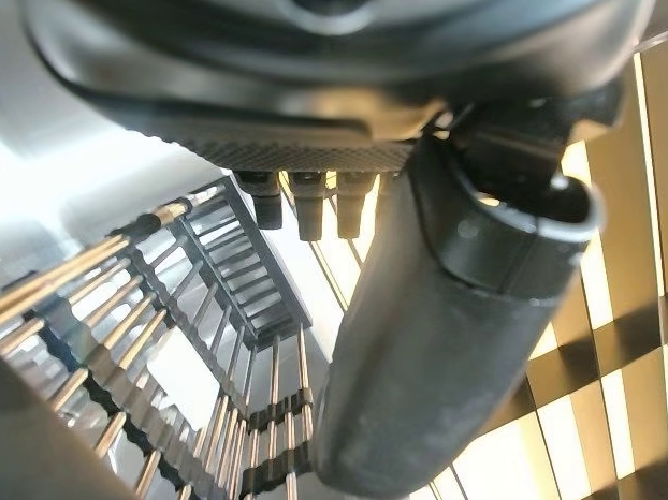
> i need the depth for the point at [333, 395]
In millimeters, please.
I'd estimate 75 millimeters.
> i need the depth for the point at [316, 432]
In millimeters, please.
I'd estimate 88 millimeters.
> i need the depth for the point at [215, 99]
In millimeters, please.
I'd estimate 54 millimeters.
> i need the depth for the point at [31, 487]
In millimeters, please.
I'd estimate 56 millimeters.
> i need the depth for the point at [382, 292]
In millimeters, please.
I'd estimate 59 millimeters.
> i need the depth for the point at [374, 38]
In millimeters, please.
I'd estimate 44 millimeters.
